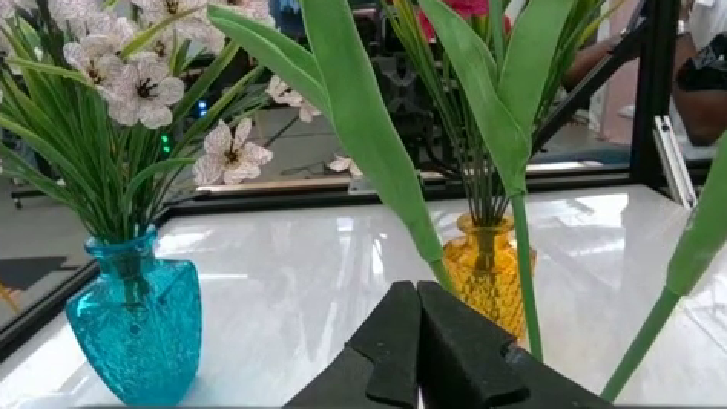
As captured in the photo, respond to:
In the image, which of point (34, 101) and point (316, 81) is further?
point (34, 101)

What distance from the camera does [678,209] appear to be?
0.645 meters

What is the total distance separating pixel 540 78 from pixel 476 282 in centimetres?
22.4

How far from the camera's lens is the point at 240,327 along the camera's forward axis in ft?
1.498

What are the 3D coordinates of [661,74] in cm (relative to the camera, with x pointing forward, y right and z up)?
(68.8, 41.5, 18.1)

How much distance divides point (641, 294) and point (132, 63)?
0.447m

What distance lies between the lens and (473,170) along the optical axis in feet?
1.208

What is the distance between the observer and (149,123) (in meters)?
0.254

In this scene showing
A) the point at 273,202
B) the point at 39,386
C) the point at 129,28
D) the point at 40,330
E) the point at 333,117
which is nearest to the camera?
the point at 333,117

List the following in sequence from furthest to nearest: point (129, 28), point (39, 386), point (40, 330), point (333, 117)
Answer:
point (40, 330) > point (39, 386) > point (129, 28) > point (333, 117)

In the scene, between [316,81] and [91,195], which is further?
[91,195]

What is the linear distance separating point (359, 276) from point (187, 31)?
34.6 centimetres

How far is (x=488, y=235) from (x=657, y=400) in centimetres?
15.9

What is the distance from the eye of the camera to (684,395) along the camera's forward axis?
322 mm

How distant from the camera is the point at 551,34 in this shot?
184 mm

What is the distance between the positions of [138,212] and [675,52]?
28.43 inches

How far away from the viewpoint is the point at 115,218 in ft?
1.047

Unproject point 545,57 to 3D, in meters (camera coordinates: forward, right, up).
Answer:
(0.184, 0.067, 0.054)

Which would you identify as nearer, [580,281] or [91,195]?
[91,195]

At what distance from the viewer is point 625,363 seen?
0.137 metres

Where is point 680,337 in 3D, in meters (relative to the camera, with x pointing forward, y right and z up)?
(0.383, 0.251, -0.106)

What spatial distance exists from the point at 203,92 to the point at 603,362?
334mm

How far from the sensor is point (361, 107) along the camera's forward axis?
0.143 meters
